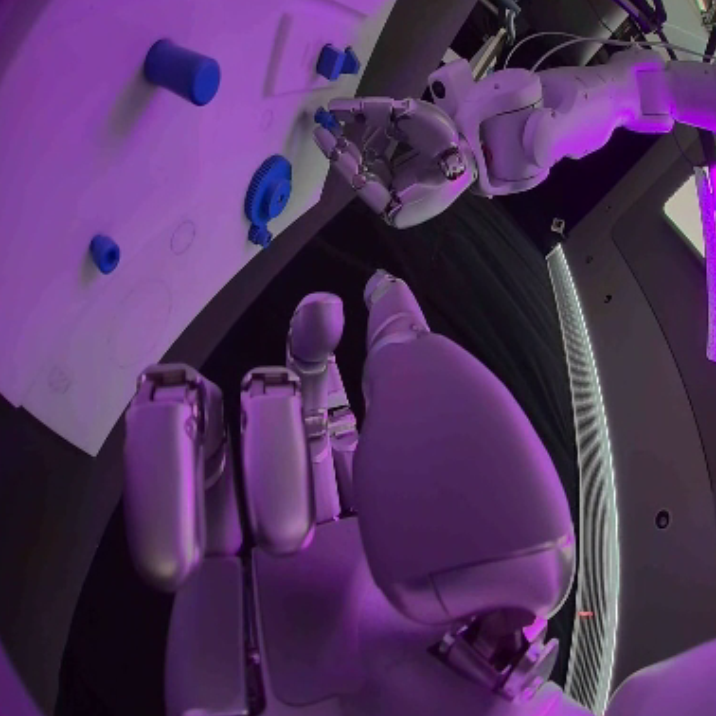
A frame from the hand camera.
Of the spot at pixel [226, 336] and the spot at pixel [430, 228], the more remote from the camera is the spot at pixel [430, 228].
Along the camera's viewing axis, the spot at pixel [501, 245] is 1.83 meters out.
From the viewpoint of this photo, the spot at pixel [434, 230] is 1.26 meters away.
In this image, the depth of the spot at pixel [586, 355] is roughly 1.83 meters.
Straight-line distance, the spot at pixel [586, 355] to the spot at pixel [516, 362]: 1.42 meters.
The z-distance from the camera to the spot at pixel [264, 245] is 0.26 meters.
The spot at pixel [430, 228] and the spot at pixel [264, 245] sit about 1.18 meters from each other.
